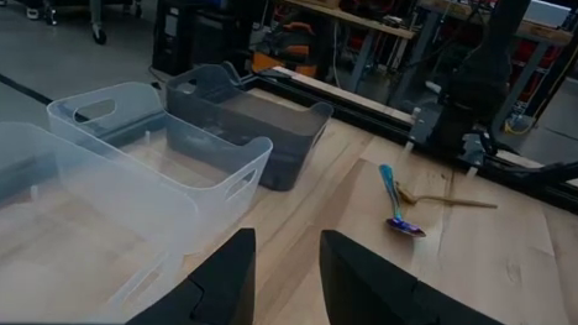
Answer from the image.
how far away is point (452, 140) from the camera in this shot 692 millimeters
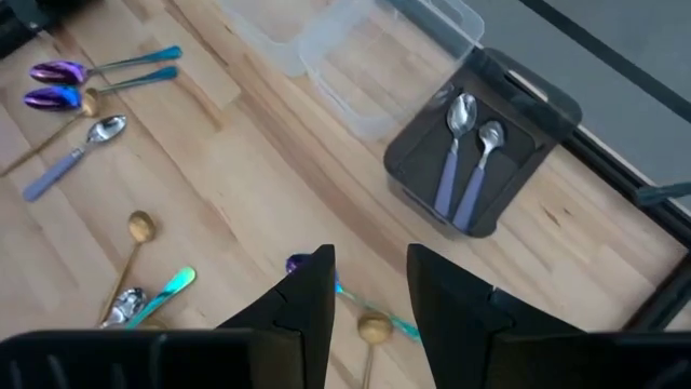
how far away is point (590, 317) from the camera in this shot 390 millimeters
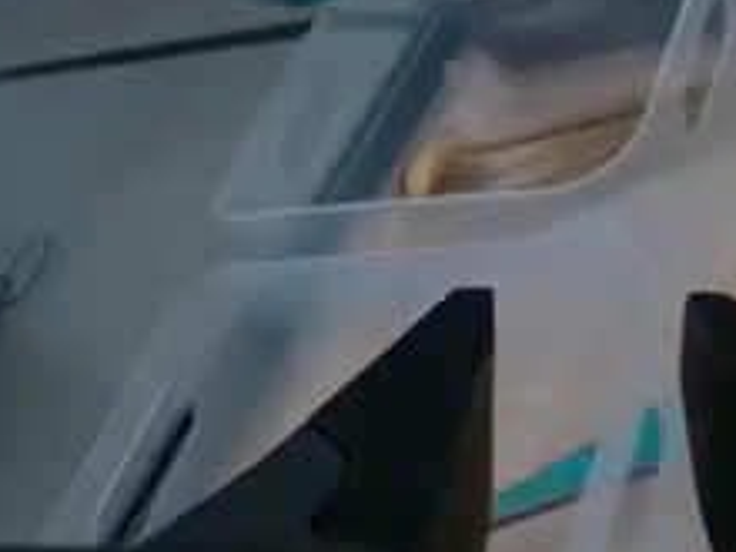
how far away is point (219, 546) from the camera in this shot 61 millimeters
